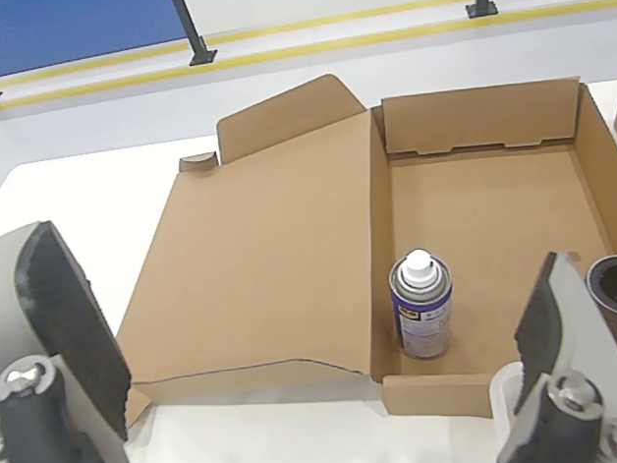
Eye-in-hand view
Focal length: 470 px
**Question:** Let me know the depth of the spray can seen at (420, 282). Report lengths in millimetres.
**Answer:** ~321 mm

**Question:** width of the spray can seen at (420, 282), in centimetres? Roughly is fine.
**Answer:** ~4 cm

